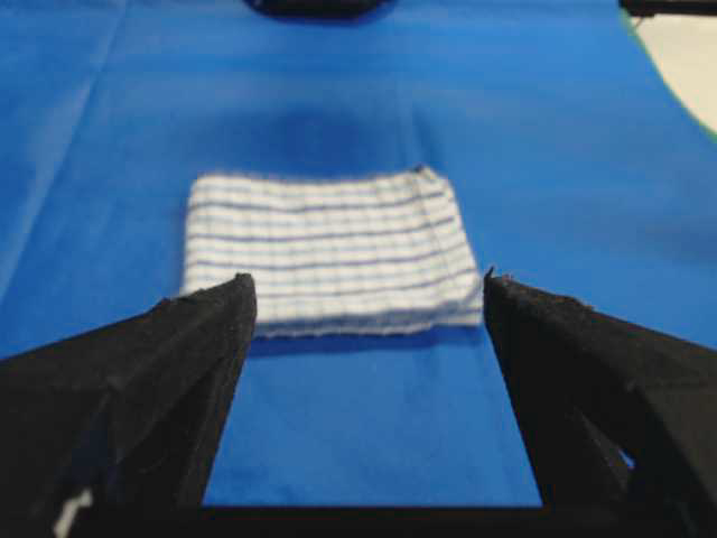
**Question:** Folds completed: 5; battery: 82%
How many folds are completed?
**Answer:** 5 folds

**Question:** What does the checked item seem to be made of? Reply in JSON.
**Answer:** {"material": "fabric"}

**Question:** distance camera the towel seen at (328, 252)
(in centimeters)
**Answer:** 46.3 cm

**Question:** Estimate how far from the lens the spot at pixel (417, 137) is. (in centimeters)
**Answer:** 57.7 cm

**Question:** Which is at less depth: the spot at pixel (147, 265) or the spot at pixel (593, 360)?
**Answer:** the spot at pixel (593, 360)

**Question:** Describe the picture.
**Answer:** A white cloth with a blue checked and striped pattern lies on a bright blue surface, with two dark gripper fingers in the foreground.

